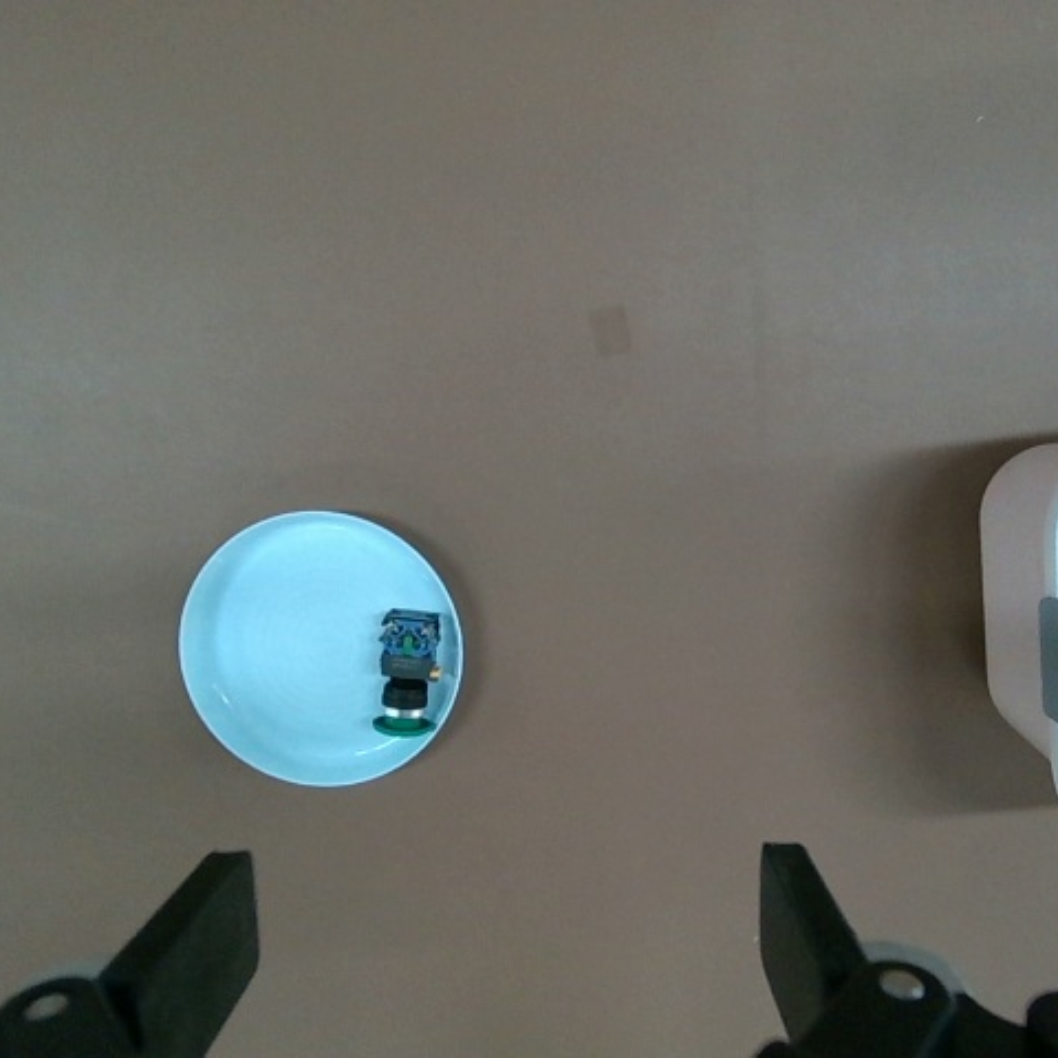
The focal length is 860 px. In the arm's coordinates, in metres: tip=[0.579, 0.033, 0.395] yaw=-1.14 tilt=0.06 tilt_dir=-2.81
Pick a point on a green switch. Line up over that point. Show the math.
Green switch: at (411, 668)
Spot straight below the gripper: (555, 543)
Error right in the image ≈ -0.092 m
Error up in the image ≈ -0.073 m
Image right, in the arm's axes = (cos(yaw), sin(yaw)) = (cos(-1.14), sin(-1.14)) = (0.418, -0.909)
Image up, in the arm's axes = (-sin(yaw), cos(yaw)) = (0.909, 0.418)
Move = error right × image right + error up × image up = -0.092 × (0.418, -0.909) + (-0.073) × (0.909, 0.418) = (-0.105, 0.053) m
Target = tip + move = (0.579, 0.033) + (-0.105, 0.053) = (0.474, 0.086) m
Length of the move = √((-0.105)² + 0.053²) = 0.118 m
Lined up already (within 0.02 m)? 0.118 ≥ 0.02, so no
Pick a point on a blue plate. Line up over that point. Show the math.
Blue plate: at (263, 664)
Spot straight below the gripper: (555, 543)
Error right in the image ≈ -0.196 m
Error up in the image ≈ -0.076 m
Image right, in the arm's axes = (cos(yaw), sin(yaw)) = (cos(-1.14), sin(-1.14)) = (0.418, -0.909)
Image up, in the arm's axes = (-sin(yaw), cos(yaw)) = (0.909, 0.418)
Move = error right × image right + error up × image up = -0.196 × (0.418, -0.909) + (-0.076) × (0.909, 0.418) = (-0.151, 0.146) m
Target = tip + move = (0.579, 0.033) + (-0.151, 0.146) = (0.428, 0.179) m
Length of the move = √((-0.151)² + 0.146²) = 0.210 m
Lined up already (within 0.02 m)? 0.210 ≥ 0.02, so no
